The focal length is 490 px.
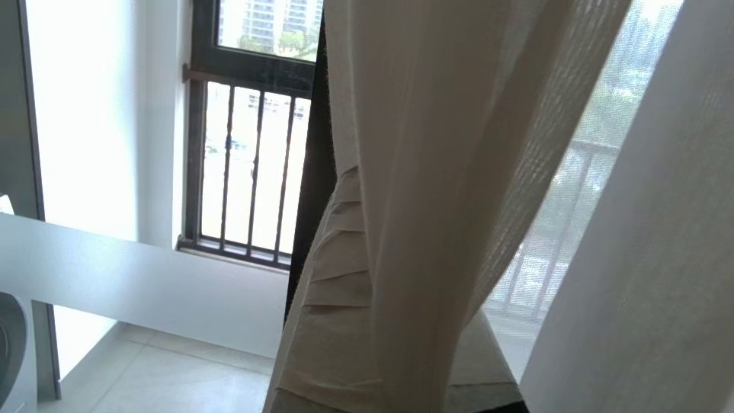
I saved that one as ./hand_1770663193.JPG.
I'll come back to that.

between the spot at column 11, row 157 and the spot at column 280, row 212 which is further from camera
The spot at column 280, row 212
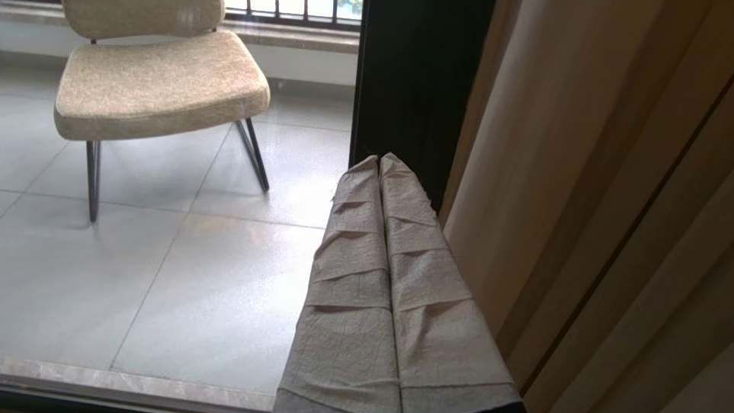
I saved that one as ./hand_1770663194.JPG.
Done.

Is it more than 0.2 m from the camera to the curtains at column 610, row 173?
Yes
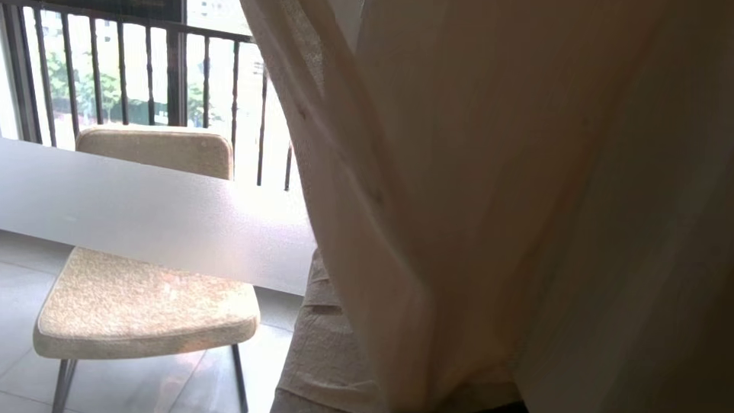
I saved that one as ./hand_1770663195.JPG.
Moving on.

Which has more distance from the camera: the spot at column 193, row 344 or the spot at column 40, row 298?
The spot at column 40, row 298
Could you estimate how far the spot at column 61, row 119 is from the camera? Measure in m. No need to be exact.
2.2 m
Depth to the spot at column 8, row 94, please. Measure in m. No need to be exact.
2.1 m
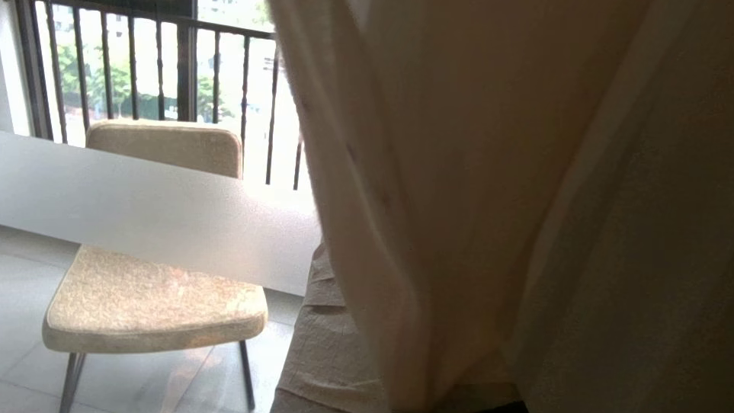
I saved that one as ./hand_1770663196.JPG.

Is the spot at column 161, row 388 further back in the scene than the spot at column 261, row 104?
No
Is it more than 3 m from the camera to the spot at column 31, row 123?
No
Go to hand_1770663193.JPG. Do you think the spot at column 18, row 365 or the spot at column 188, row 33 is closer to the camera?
The spot at column 18, row 365
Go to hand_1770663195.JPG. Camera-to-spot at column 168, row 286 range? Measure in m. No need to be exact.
1.6 m
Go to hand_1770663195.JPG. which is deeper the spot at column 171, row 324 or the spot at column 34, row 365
The spot at column 34, row 365
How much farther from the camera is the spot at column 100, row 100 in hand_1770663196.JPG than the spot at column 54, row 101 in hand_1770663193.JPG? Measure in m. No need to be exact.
0.8 m
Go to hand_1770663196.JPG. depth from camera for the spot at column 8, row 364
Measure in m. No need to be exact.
1.6 m
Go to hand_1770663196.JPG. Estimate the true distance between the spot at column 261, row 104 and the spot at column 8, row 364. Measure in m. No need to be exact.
1.3 m
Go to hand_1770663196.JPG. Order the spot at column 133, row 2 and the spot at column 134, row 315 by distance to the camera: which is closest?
The spot at column 134, row 315
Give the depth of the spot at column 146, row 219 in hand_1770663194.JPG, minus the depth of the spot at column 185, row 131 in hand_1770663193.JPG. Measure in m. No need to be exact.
-0.4 m
